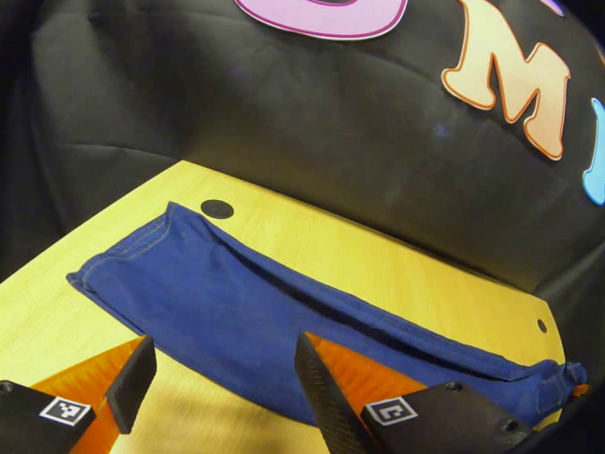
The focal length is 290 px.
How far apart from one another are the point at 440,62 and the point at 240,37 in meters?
0.240

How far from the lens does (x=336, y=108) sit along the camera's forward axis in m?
0.324

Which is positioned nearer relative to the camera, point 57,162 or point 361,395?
point 361,395

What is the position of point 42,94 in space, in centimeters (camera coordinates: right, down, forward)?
(-43.3, -27.6, 29.3)

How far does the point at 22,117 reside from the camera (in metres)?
0.293

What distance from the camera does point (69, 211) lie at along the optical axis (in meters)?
0.439

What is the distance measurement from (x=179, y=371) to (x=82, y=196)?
1.502 feet

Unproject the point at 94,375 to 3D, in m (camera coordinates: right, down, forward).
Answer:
(-0.075, 0.068, 0.075)

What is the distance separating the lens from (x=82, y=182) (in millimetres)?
414

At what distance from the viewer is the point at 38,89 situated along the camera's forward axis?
284 millimetres

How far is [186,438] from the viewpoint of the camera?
0.141 m

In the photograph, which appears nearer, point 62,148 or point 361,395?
point 361,395

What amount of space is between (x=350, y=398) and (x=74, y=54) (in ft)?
1.834

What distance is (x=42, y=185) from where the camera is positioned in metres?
0.380

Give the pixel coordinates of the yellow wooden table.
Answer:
(193,453)

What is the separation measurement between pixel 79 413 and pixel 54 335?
0.583ft

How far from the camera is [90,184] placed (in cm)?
41.9
